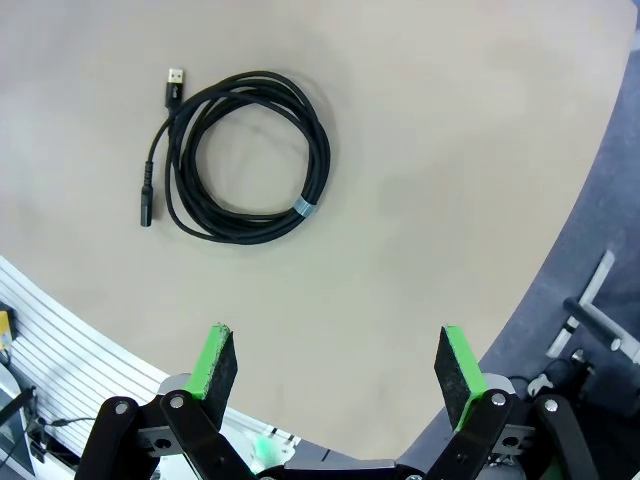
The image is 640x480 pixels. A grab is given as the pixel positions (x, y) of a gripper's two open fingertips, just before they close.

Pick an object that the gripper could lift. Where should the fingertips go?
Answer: [[234, 124], [235, 64]]

